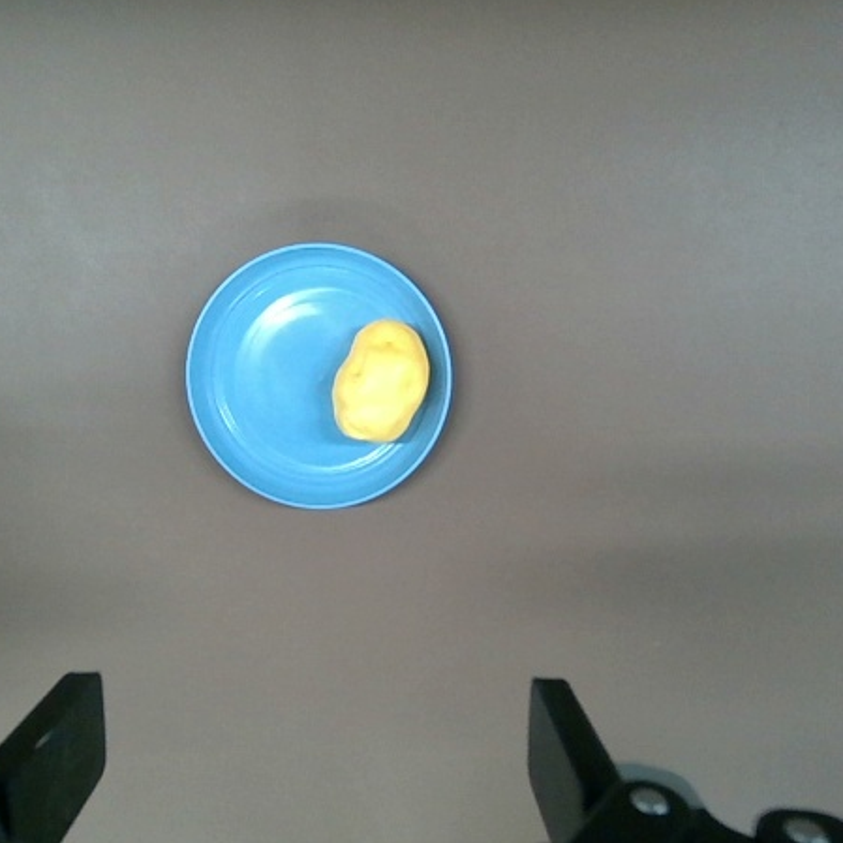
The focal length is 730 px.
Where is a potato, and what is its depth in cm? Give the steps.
Location: (382, 376)
Endpoints: (354, 437), (410, 326)
Span in pixels = √((410 − 354)² + (437 − 326)²) = 124 px
True span ≈ 9.0 cm
Distance from the camera = focal length × true span ÷ span in pixels = 730 × 9.0 ÷ 124 = 53.0 cm
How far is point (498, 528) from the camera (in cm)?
57.6
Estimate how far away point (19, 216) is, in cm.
55.9
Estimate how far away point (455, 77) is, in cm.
53.2
